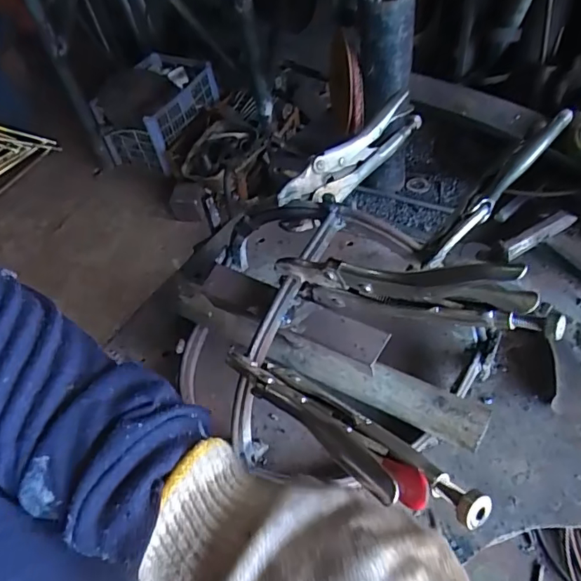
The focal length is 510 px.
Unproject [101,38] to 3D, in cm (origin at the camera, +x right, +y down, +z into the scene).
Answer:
(-90.7, -120.7, 244.1)

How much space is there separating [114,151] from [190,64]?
484mm

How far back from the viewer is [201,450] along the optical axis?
0.235m

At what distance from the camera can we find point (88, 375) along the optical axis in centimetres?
24.2

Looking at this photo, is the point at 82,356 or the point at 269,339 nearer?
the point at 82,356

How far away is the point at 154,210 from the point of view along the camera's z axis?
6.152 ft

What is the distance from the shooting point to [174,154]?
181.5 centimetres

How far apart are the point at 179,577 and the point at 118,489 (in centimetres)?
4.3

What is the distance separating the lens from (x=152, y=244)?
1.915 metres

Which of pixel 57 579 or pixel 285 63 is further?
pixel 285 63

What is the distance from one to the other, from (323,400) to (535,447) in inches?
7.31

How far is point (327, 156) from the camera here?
16.53 inches

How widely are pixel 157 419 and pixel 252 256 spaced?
0.324 meters

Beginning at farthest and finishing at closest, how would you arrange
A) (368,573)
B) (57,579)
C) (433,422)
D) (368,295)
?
(433,422) → (368,295) → (57,579) → (368,573)

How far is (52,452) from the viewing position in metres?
0.221

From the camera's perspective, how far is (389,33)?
0.480 metres

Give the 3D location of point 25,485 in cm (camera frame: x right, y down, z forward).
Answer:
(-11.7, 8.6, 22.4)

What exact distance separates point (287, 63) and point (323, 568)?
6.514 feet

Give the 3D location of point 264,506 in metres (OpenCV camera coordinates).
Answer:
(-0.011, 0.092, 0.217)

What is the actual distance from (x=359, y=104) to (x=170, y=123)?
1549 mm

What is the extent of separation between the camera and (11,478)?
234mm

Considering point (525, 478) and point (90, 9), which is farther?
point (90, 9)

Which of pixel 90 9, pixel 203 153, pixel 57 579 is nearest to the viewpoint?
pixel 57 579
